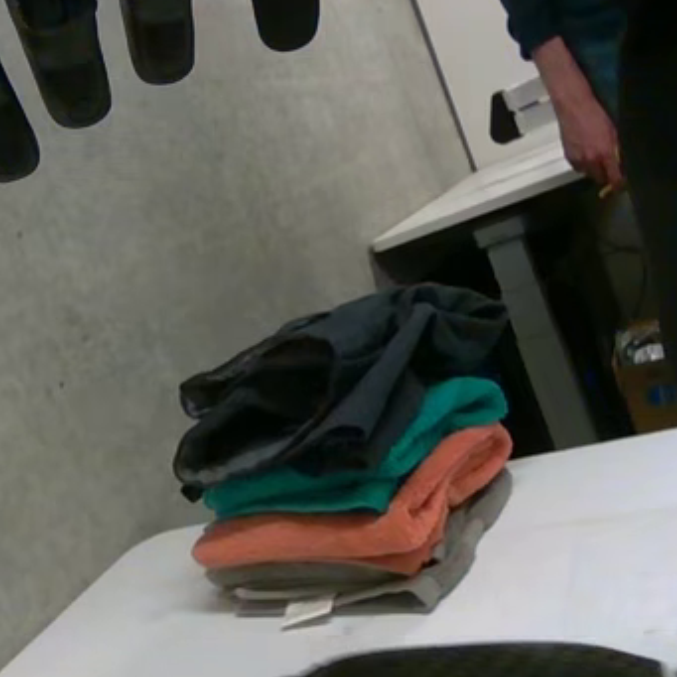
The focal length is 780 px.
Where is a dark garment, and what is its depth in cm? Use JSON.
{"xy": [324, 394], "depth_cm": 55.4}
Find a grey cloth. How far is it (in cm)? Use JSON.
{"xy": [443, 572], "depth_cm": 55.1}
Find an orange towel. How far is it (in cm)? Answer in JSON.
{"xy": [396, 539], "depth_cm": 51.7}
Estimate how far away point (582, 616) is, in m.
0.470
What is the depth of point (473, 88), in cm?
247.5
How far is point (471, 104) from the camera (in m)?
2.495
